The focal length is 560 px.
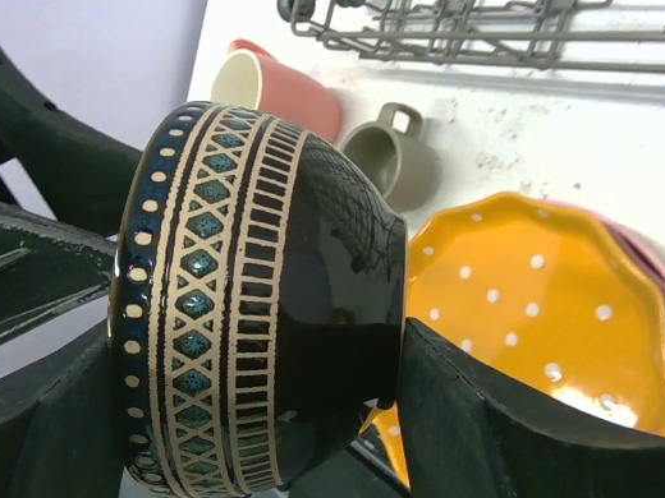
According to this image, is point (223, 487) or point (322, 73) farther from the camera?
point (322, 73)

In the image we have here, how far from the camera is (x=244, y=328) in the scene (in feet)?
0.361

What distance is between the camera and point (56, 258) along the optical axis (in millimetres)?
173

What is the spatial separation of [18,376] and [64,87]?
65.4 centimetres

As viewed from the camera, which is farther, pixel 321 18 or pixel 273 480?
pixel 321 18

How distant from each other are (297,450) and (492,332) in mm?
239

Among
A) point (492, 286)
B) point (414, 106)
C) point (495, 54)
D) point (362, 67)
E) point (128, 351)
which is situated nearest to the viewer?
point (128, 351)

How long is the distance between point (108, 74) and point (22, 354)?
38.6 cm

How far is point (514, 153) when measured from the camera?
394 mm

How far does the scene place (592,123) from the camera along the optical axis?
1.175 feet

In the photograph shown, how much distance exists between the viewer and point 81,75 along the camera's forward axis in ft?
2.147

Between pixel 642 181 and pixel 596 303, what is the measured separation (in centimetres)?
8.8

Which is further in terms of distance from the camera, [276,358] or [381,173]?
[381,173]

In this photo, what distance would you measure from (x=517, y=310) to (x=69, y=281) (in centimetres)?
24.9

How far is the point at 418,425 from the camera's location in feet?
0.387

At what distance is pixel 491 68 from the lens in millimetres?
410

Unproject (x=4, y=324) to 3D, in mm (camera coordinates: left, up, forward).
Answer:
(116, -27, 184)

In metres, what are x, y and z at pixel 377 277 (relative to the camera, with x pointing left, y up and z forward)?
(-0.010, -0.007, 0.131)

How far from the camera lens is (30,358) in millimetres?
709

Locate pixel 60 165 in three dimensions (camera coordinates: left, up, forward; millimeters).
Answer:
(119, 37, 232)

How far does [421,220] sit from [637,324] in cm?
19.2

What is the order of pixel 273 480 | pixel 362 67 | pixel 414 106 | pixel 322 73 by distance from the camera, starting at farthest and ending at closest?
pixel 322 73
pixel 362 67
pixel 414 106
pixel 273 480

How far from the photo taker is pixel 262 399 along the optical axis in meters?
0.114
